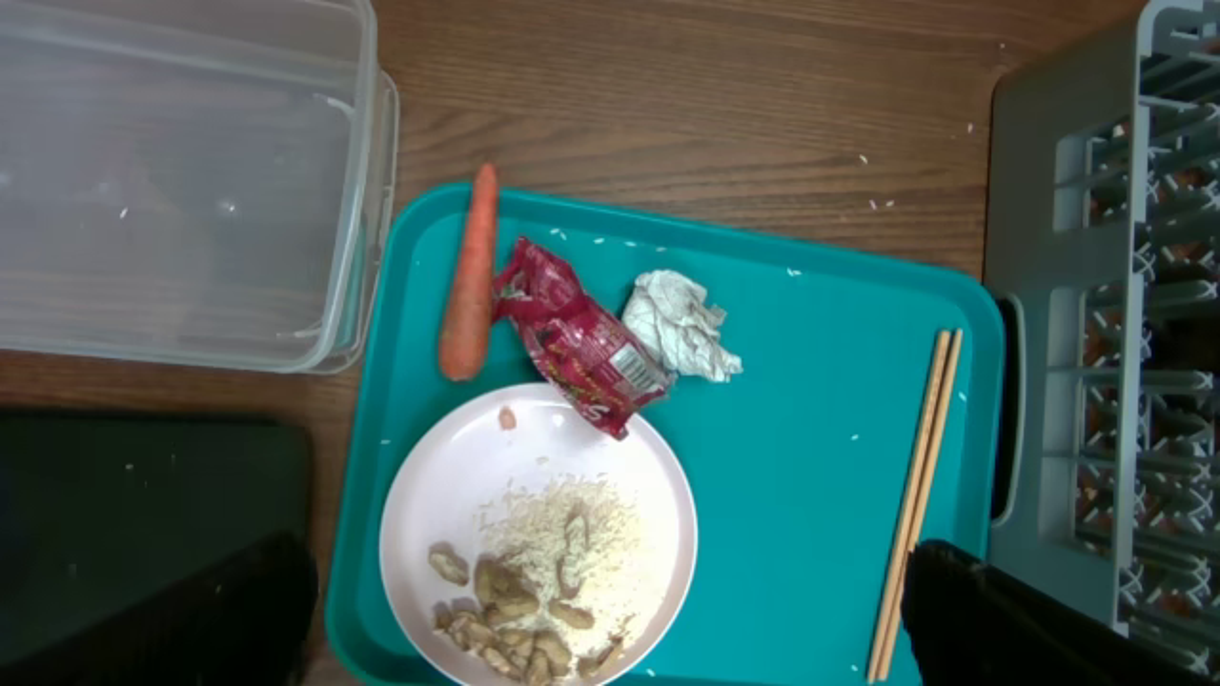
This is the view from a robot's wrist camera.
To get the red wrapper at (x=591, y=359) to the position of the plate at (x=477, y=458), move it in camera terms 69mm to the left, 60mm down and 3mm forward.
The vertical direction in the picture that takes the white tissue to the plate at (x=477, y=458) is down.
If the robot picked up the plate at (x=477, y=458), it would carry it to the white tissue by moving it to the right in the frame.
